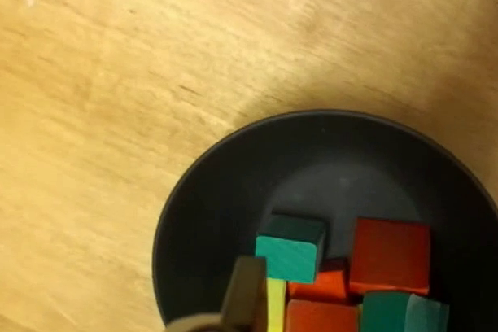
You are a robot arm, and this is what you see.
Operator: The red block located at [390, 243] would end up on which side, right or left, if the picture were turned through 180°?
Robot: Left
Operator: Sweeping your eyes across this photo in one direction, from which side, left or right, should you start so that the teal block located at [289, 241] is seen before the red block located at [390, 243]?
Robot: Left
